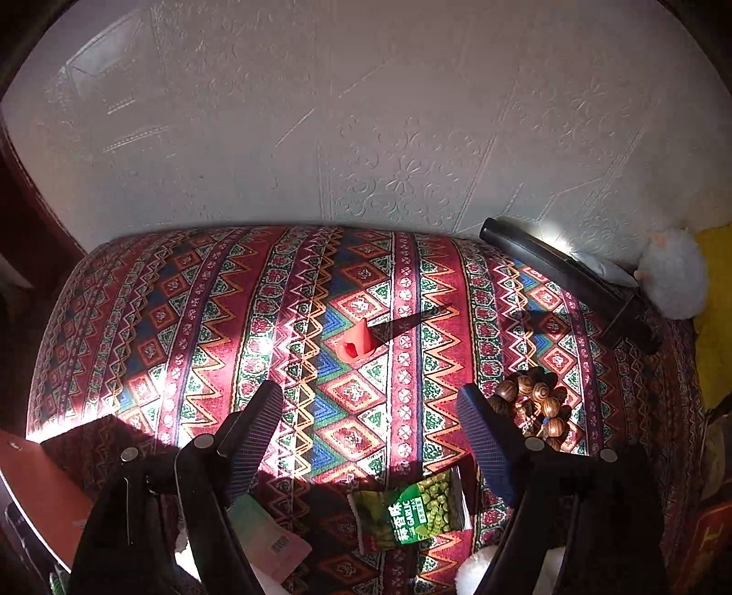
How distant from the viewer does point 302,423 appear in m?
0.209

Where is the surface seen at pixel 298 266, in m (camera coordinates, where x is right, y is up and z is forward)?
(-0.069, 0.043, 0.279)

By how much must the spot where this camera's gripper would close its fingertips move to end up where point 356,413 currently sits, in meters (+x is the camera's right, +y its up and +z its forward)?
(-0.007, -0.050, 0.085)

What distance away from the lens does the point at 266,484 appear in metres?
0.182

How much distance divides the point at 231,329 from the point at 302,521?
18.0cm

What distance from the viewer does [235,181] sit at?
11.78 inches

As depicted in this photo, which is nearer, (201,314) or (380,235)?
(201,314)

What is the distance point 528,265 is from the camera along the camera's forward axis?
30.0 cm

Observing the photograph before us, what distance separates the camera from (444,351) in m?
0.243

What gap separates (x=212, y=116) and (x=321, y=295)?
23.4cm

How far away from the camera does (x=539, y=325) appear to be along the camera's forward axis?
26.1cm

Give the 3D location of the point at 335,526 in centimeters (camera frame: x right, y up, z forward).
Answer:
(-2.3, -16.9, 17.0)

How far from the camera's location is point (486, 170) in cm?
26.7

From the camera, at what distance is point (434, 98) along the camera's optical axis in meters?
0.206

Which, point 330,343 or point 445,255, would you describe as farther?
point 445,255

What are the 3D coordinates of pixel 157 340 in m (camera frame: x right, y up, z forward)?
(-0.211, -0.033, 0.228)

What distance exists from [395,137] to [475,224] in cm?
15.3

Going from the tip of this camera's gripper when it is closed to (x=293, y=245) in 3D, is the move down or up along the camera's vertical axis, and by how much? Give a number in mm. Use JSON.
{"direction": "up", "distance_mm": 103}

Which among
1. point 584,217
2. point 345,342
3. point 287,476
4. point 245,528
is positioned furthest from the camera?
point 584,217

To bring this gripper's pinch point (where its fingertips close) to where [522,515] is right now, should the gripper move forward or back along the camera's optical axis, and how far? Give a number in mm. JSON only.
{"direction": "back", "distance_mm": 86}

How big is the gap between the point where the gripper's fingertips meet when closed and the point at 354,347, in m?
0.105

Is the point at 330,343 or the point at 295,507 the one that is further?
the point at 330,343

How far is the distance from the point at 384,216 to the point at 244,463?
1.038 feet

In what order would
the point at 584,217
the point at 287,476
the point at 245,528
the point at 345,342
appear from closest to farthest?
the point at 245,528
the point at 287,476
the point at 345,342
the point at 584,217

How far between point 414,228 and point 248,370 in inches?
10.18

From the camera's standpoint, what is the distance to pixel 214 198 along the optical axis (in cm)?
32.2

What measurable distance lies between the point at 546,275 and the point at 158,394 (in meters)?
0.439
